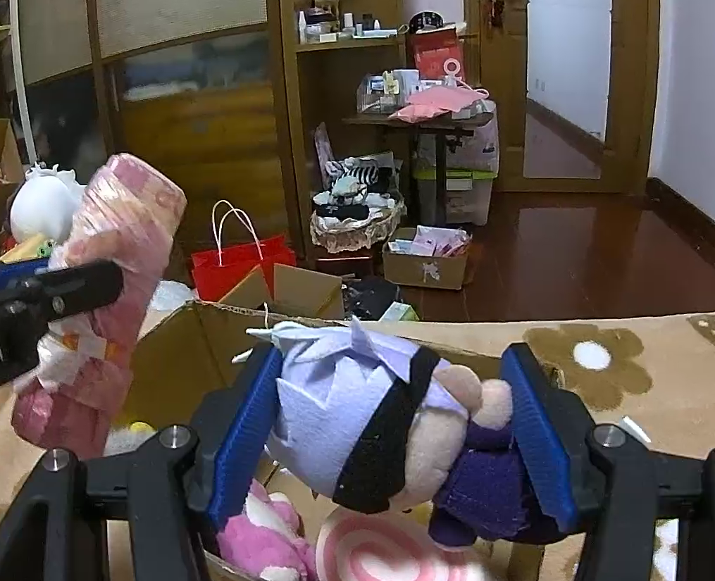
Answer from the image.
camera depth of point (333, 3) (centimeters): 116.9
point (84, 147) / point (282, 225) distance (centimeters): 93.6
farther item, point (461, 153) vs point (310, 303): point (461, 153)
depth at point (84, 147) (centimeters): 145.6
